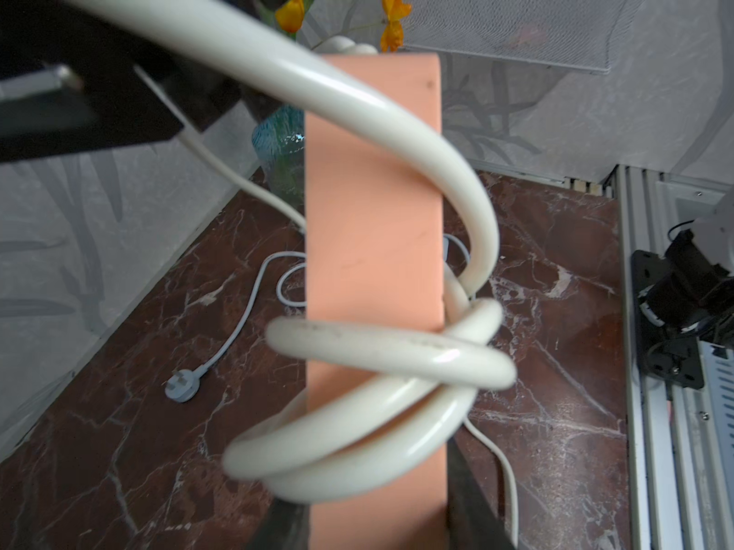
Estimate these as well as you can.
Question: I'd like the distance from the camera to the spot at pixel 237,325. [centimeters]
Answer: 48.0cm

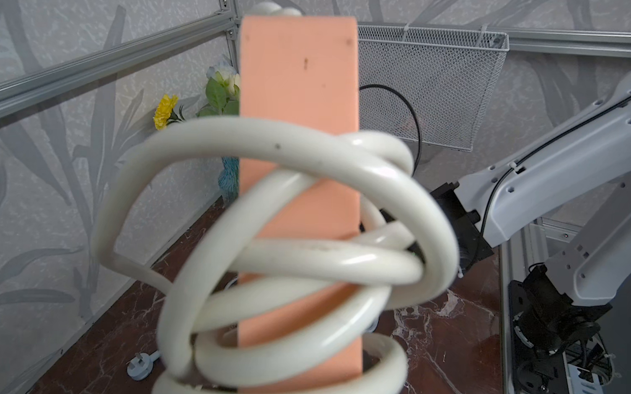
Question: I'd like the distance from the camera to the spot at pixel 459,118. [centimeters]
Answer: 62.9cm

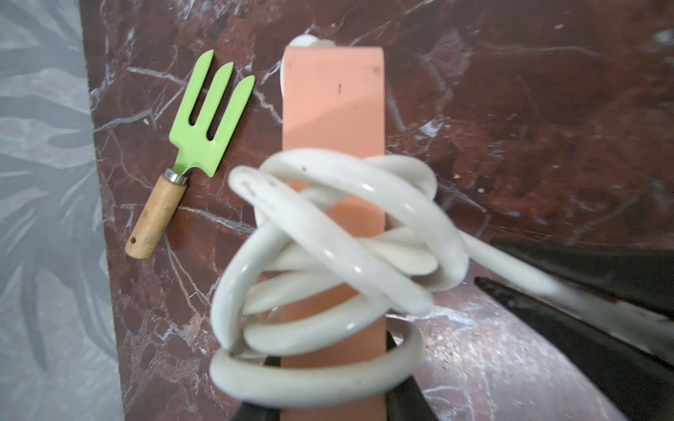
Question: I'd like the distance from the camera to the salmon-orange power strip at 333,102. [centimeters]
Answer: 7.0cm

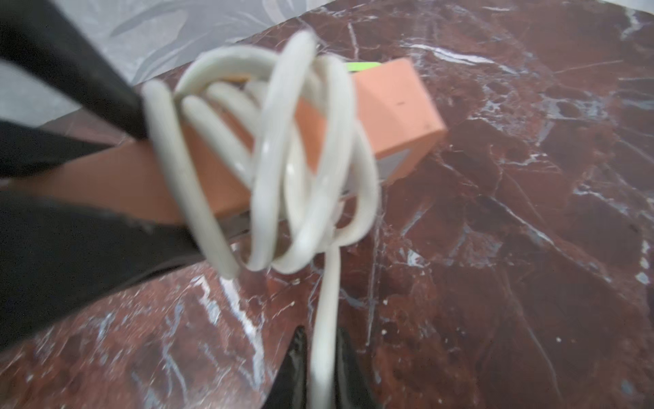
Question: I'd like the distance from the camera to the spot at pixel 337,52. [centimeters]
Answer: 28.6cm

